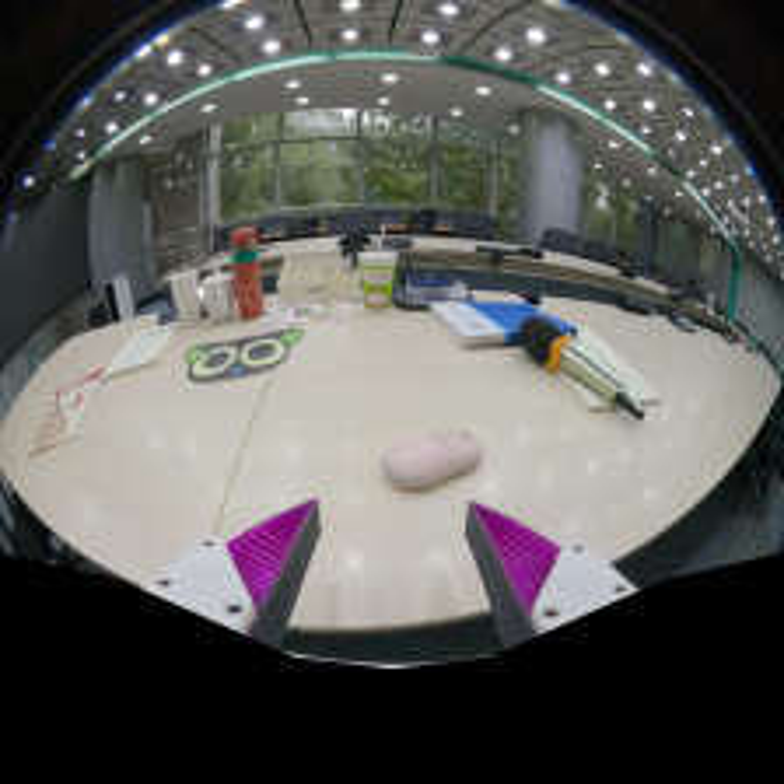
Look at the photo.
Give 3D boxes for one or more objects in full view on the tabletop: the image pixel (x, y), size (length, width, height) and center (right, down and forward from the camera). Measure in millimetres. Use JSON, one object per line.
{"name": "pink computer mouse", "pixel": [421, 460], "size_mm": [96, 43, 29], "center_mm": [43, 68, 294]}

